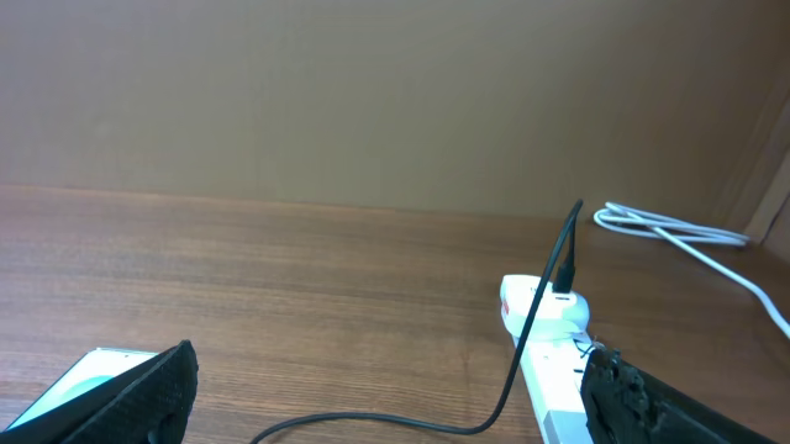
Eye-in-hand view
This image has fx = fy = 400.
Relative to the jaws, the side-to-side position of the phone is 22.8 centimetres left.
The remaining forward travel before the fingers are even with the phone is 16.6 centimetres.
